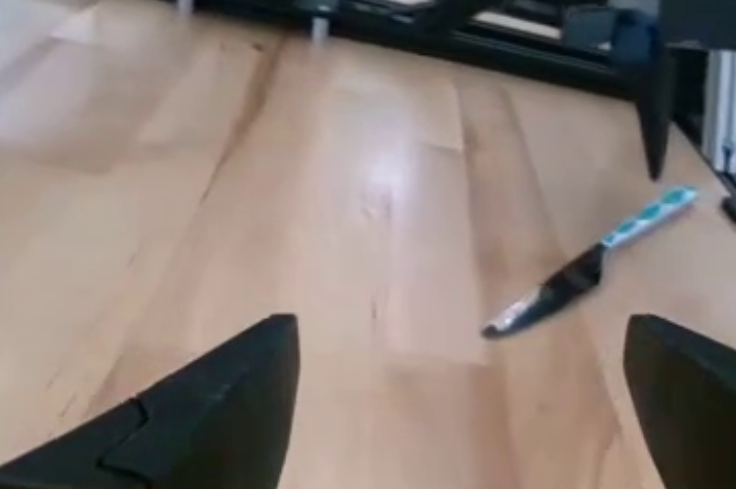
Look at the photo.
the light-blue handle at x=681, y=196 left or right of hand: Right.
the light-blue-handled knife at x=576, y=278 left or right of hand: Right.
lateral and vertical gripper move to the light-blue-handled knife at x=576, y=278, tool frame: Right by 7.4 cm; down by 7.9 cm.
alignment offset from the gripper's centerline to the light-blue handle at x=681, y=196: Right by 16.3 cm; down by 6.6 cm.
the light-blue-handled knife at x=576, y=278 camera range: 33.2 cm.
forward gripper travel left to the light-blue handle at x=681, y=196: 30.9 cm.
